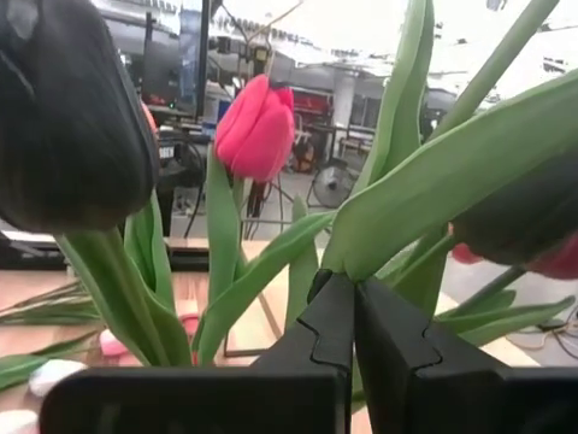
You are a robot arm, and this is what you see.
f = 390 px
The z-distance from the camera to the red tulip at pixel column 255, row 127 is 178 millimeters.
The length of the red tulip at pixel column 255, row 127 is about 49 millimeters.
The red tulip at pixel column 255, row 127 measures 35 millimeters across.
